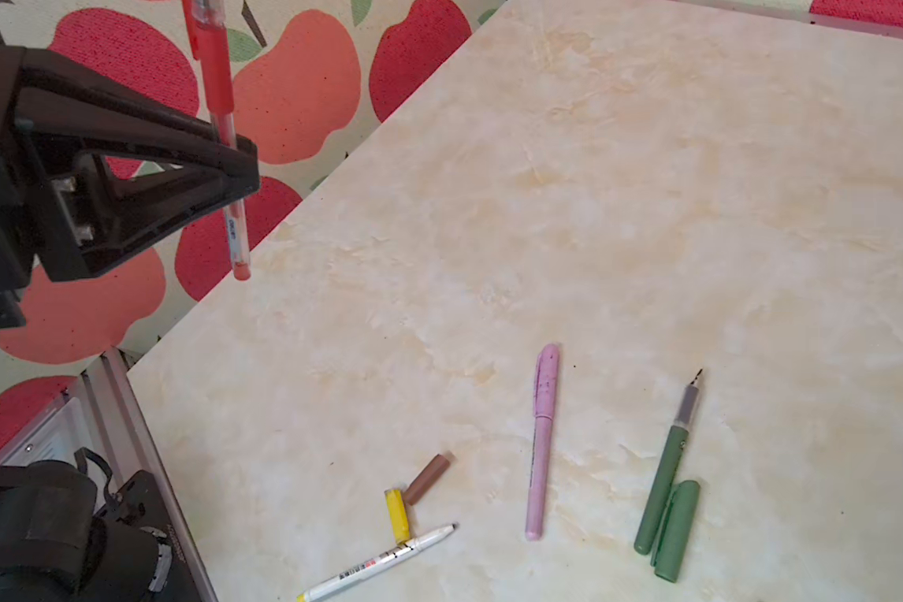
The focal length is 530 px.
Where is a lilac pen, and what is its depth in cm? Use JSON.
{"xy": [549, 354], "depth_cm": 40.9}
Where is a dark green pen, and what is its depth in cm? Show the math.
Location: (649, 527)
Endpoints: (641, 553), (694, 376)
Size in pixels = sqrt((694 - 641)^2 + (553 - 376)^2) = 185 px
Actual size ≈ 11.6 cm
Depth = focal length * actual size / size in pixels = 530 * 11.6 / 185 = 33.2 cm
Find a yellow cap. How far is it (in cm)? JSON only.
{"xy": [392, 495], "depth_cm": 40.1}
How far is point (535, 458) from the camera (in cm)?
37.4
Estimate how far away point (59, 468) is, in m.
0.373
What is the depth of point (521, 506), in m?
0.372
